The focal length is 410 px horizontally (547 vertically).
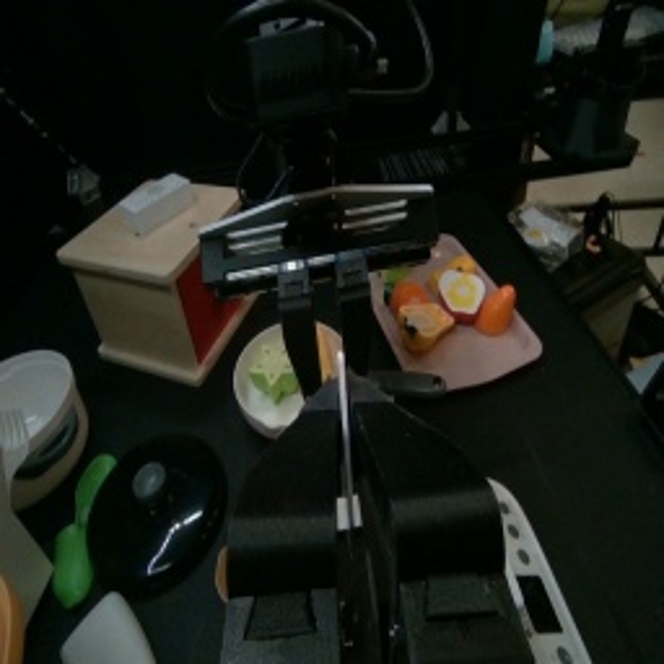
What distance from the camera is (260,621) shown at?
0.227 feet

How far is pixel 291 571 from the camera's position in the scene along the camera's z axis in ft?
0.230

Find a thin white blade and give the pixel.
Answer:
(346, 442)

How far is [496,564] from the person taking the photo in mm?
73

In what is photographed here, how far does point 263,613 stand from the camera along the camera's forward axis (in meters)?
0.069

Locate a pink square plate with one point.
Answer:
(483, 359)

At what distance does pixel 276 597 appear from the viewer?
70mm
